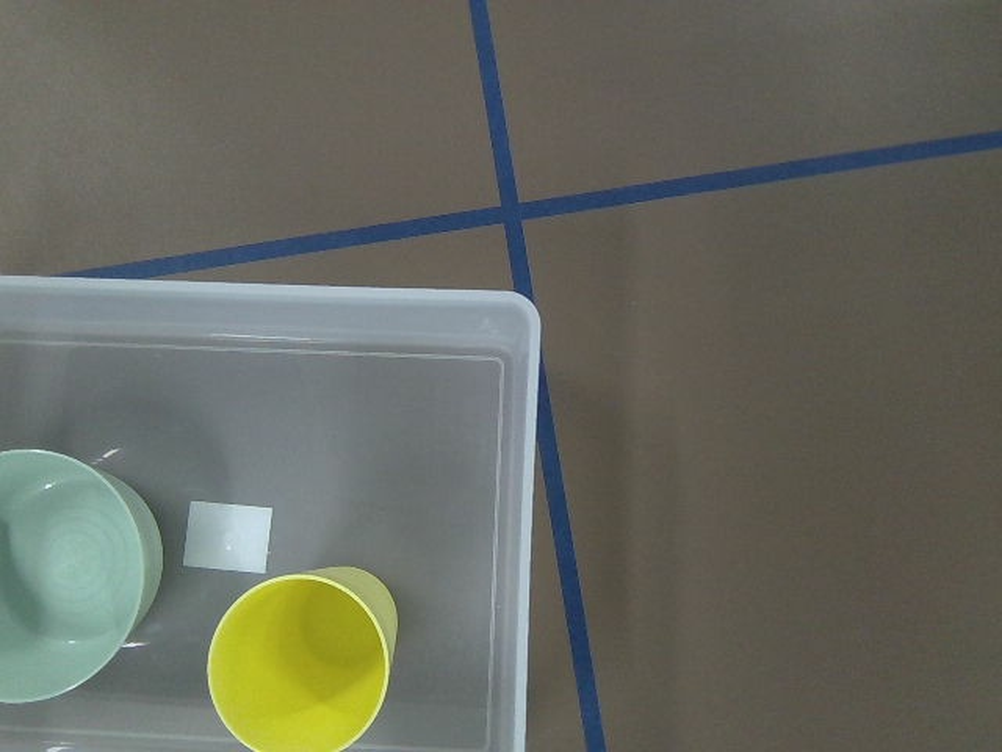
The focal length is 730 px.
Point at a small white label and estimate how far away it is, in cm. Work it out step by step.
Pixel: (227, 536)
Edge pixels: (187, 533), (268, 541)
Size in the image = √((268 − 187)² + (541 − 533)²) = 81 px
Actual size ≈ 4.5 cm
Distance from the camera = focal length × actual size ÷ size in the image = 730 × 4.5 ÷ 81 = 40.6 cm
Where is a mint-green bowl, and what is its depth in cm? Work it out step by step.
Pixel: (82, 555)
Edge pixels: (81, 462), (81, 682)
Size in the image = 682 − 462 = 220 px
Actual size ≈ 11.2 cm
Distance from the camera = focal length × actual size ÷ size in the image = 730 × 11.2 ÷ 220 = 37.2 cm
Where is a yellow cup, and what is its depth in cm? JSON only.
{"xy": [301, 650], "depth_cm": 37.7}
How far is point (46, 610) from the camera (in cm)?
39.2
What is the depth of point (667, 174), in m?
0.410
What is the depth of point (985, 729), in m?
0.378
